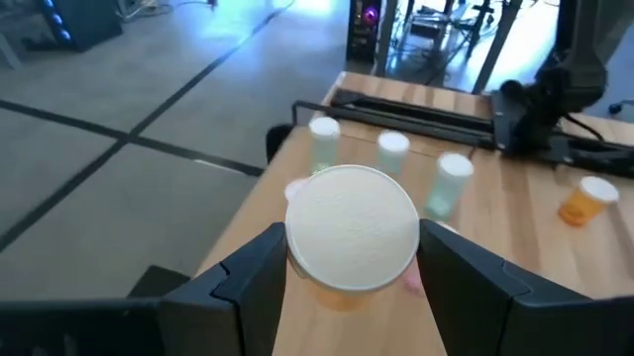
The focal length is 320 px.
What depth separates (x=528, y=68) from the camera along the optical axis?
229.8cm

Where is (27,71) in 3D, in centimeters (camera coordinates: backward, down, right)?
(-232.9, -80.4, -214.8)

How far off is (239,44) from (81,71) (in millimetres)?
1187

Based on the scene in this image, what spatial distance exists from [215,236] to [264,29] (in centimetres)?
225.1

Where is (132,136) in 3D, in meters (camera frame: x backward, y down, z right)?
(-1.852, -0.257, -1.093)

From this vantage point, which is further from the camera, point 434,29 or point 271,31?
point 271,31

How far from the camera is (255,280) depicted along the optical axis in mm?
71

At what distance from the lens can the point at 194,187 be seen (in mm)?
1591

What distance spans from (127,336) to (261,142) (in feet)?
6.05

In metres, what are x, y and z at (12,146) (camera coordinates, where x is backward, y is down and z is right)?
(-1.771, -0.192, -1.717)

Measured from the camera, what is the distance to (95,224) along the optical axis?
1.42m

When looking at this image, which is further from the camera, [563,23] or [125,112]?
[125,112]

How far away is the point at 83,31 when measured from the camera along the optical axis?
253.7 cm

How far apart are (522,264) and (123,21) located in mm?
3623

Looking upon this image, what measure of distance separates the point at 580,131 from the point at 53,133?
7.942 ft

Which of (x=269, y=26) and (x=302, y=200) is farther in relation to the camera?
(x=269, y=26)

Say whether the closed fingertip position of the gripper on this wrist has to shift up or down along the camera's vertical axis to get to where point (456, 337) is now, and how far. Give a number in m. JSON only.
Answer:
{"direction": "down", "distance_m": 0.020}

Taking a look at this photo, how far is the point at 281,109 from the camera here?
207.0 centimetres

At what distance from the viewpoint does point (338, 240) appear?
0.10m

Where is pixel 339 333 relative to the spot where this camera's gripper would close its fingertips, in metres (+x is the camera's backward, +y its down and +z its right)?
(-0.114, 0.088, 0.003)

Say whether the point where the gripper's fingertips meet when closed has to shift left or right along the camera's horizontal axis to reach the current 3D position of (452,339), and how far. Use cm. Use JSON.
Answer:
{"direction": "right", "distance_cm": 2.3}

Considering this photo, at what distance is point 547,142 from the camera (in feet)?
1.84

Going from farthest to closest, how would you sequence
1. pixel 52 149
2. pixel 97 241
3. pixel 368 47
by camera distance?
pixel 368 47 → pixel 52 149 → pixel 97 241

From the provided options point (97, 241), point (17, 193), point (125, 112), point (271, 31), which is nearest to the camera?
point (97, 241)

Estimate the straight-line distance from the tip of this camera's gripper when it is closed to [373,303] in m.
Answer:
0.15

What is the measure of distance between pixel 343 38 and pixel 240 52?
91.3 cm

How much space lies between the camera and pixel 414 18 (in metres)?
2.62
